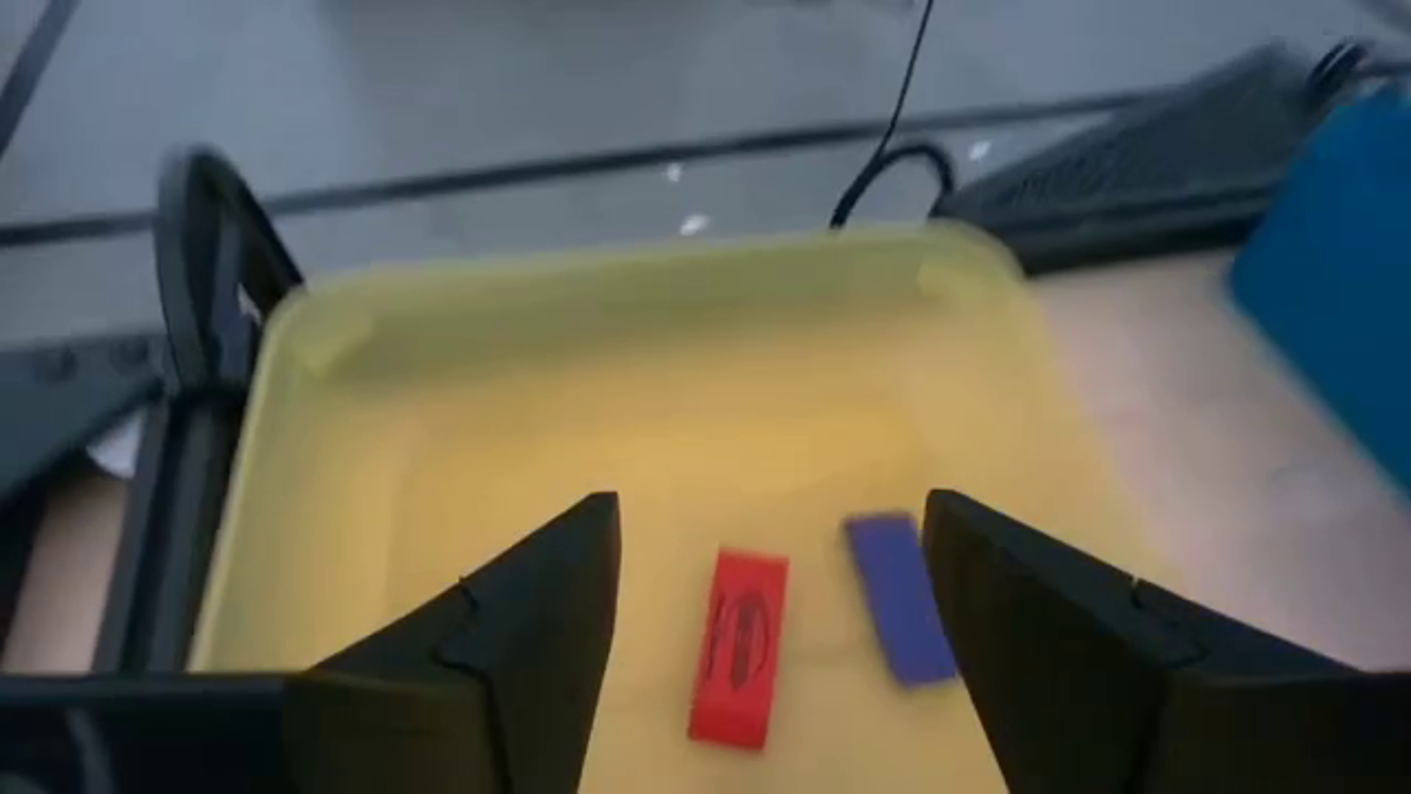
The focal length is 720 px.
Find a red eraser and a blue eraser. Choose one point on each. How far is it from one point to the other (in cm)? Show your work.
Red eraser: at (744, 647), depth ≈ 19.1 cm
Blue eraser: at (894, 596), depth ≈ 20.2 cm
Gap in the image plane ≈ 4.4 cm
Depth gap = 20.2 - 19.1 = 1.1 cm
Distance = √(gap in the image plane² + depth gap²) = √(4.4² + 1.1²) = 4.5 cm
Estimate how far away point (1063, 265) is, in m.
0.275
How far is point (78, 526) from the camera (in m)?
0.205
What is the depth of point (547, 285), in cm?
20.4
